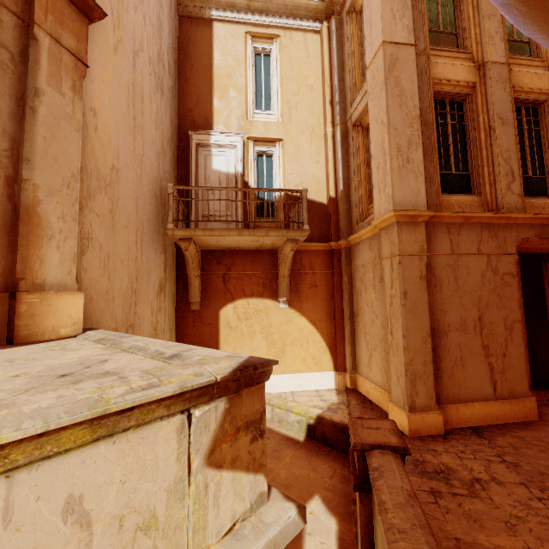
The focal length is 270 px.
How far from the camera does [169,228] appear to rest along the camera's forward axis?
6.60 metres

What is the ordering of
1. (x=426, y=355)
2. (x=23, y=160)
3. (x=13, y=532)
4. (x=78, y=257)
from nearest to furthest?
(x=13, y=532)
(x=23, y=160)
(x=78, y=257)
(x=426, y=355)

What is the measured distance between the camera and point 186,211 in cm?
855

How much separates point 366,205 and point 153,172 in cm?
599

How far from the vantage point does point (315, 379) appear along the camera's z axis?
8664 mm

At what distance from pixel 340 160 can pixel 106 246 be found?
729 centimetres

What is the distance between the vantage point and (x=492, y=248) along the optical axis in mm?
6336

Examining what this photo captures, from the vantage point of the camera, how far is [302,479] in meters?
5.56

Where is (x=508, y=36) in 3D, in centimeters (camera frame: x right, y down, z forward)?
(640, -652, 752)

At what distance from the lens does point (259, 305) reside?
28.5 ft

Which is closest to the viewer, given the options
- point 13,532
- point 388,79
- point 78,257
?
point 13,532

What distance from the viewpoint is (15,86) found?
10.4 feet

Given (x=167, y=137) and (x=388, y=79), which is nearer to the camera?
(x=388, y=79)

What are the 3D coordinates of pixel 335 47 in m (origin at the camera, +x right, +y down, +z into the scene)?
(2.07, -7.65, 9.26)

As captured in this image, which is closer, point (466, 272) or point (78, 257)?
point (78, 257)

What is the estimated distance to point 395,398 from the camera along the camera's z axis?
235 inches

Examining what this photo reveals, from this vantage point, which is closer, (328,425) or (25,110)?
(25,110)

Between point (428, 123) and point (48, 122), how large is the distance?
7237mm

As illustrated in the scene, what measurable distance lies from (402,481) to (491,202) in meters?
6.84

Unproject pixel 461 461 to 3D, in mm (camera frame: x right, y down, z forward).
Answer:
(3141, 3141, 4621)

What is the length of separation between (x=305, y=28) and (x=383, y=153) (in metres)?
7.13

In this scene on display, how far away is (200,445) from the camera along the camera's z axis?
142 cm

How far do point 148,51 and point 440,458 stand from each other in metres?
10.6
